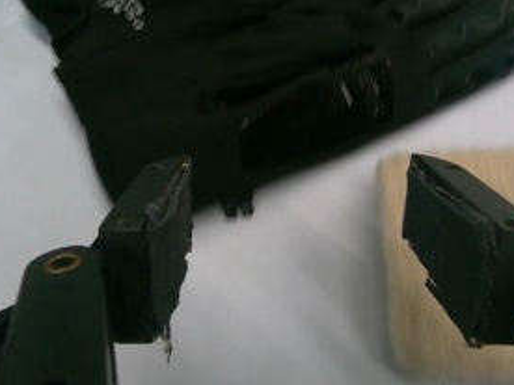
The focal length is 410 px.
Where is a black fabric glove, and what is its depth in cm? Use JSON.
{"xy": [257, 84], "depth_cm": 17.3}
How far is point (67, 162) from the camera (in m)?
0.18
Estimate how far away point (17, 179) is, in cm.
17.5
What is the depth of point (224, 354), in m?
0.13
